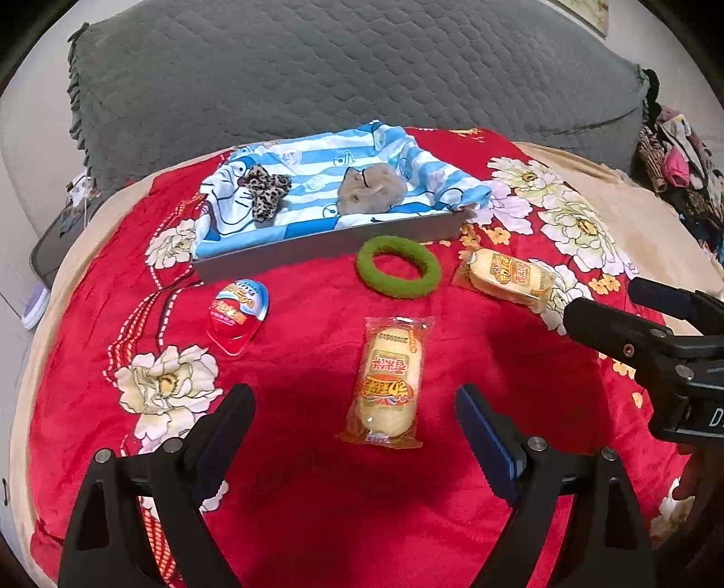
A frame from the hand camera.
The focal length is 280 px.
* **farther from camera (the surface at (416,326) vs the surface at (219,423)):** surface at (416,326)
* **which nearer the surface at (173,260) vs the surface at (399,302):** surface at (399,302)
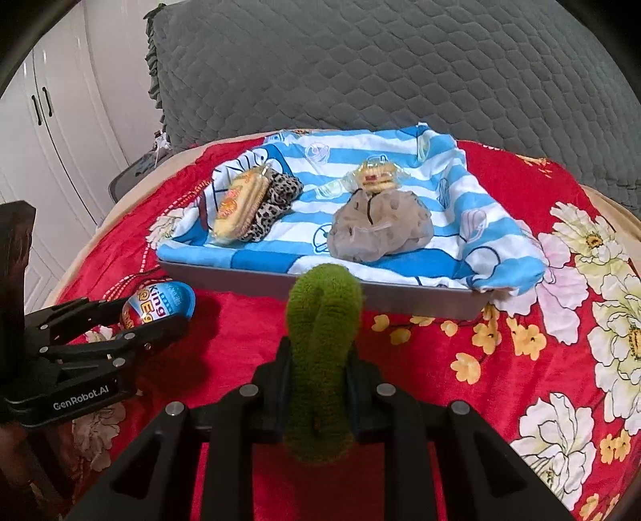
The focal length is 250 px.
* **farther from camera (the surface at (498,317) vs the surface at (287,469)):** surface at (498,317)
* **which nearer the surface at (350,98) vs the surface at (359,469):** surface at (359,469)
